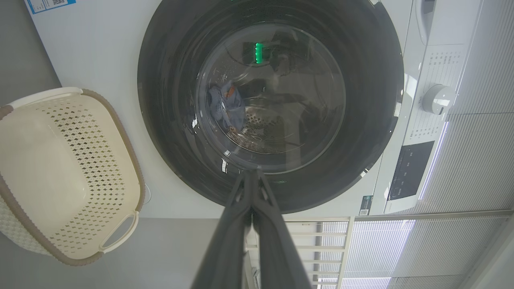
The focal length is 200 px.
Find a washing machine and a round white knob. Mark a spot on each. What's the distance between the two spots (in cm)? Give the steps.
Washing machine: at (275, 86), depth ~ 39.7 cm
Round white knob: at (438, 100), depth ~ 37.1 cm
Difference across the image ~ 32.1 cm
Depth difference = 39.7 - 37.1 = 2.6 cm
Straight-line distance = sqrt(difference across the image**2 + depth difference**2) = sqrt(32.1**2 + 2.6**2) = 32.2 cm
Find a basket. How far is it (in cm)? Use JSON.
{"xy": [72, 184], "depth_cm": 44.3}
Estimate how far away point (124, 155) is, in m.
0.456
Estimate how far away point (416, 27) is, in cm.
32.6
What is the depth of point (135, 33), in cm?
34.9
